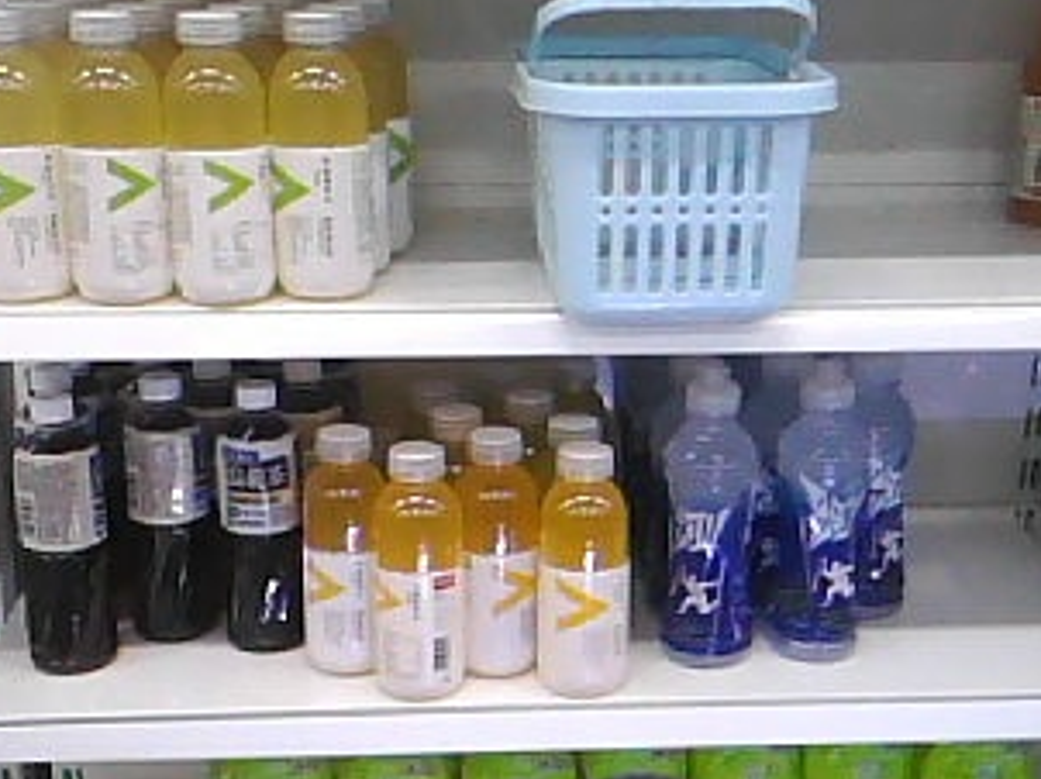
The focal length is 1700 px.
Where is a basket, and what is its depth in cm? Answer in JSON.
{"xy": [670, 139], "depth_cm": 96.1}
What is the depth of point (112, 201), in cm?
101.9
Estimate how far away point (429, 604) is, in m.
1.128
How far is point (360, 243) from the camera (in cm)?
104.2
